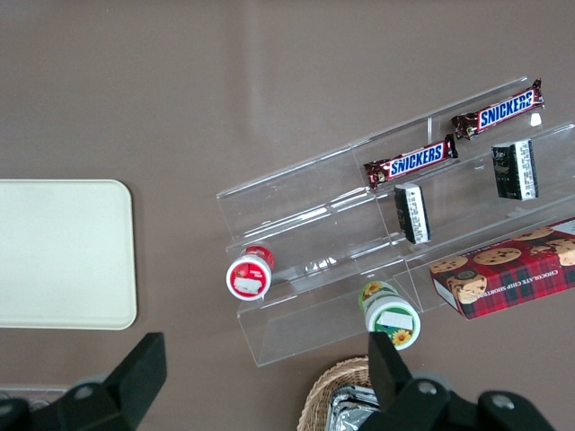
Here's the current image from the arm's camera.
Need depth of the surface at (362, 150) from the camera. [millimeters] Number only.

565

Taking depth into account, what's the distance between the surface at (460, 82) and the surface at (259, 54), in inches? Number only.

12.3

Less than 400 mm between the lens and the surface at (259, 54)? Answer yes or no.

No.

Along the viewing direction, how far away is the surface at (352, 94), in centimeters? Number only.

55.8

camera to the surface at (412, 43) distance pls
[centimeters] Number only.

54.7

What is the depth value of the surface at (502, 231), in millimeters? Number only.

558

